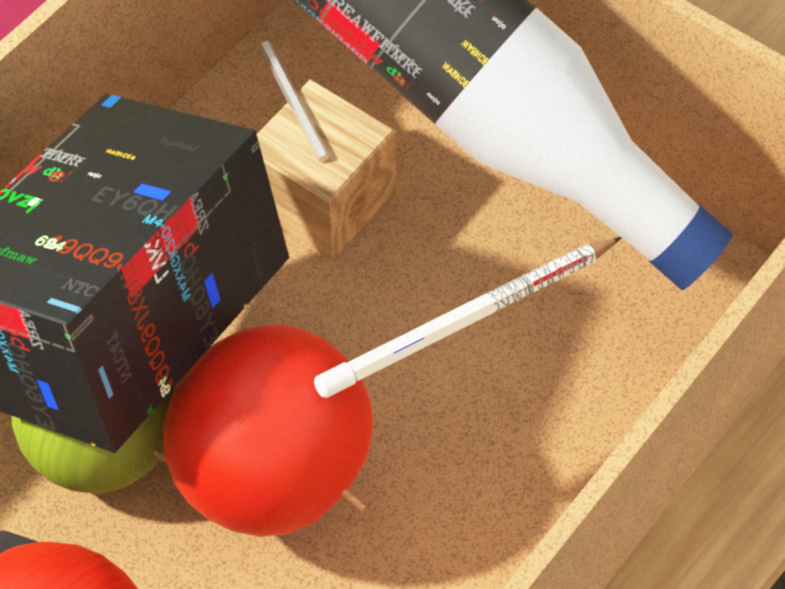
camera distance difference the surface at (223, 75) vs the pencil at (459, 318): 17.2 centimetres
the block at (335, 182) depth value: 79.7 centimetres
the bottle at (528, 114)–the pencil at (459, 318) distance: 8.1 centimetres
